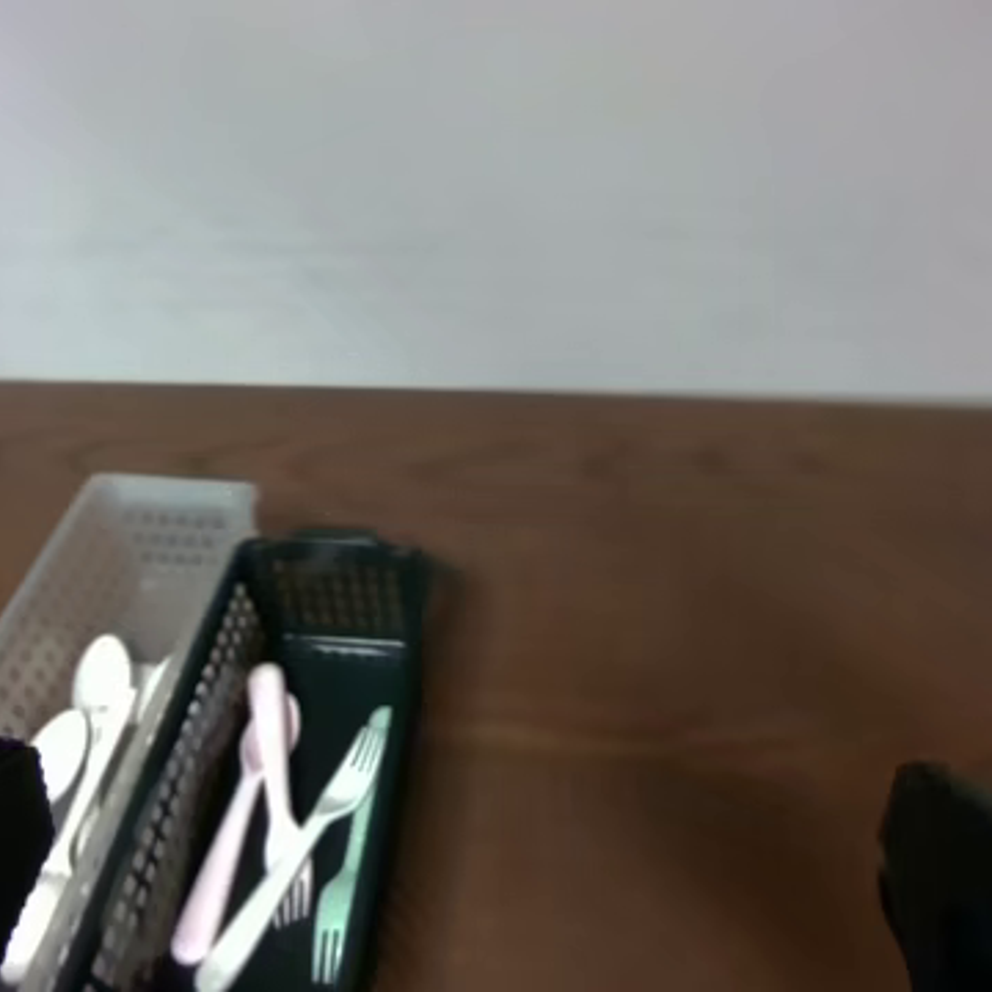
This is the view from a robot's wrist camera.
Prompt: How far does the TCP still need to travel forward to reach the level of the spoon @ (205, 905) (inches)?
Response: Roughly 10.7 inches.

Prompt: In gripper terms, how much left/right and up/down until the tool tip points at the spoon @ (205, 905) (inches)?
Response: Left 5.4 inches / down 13.0 inches.

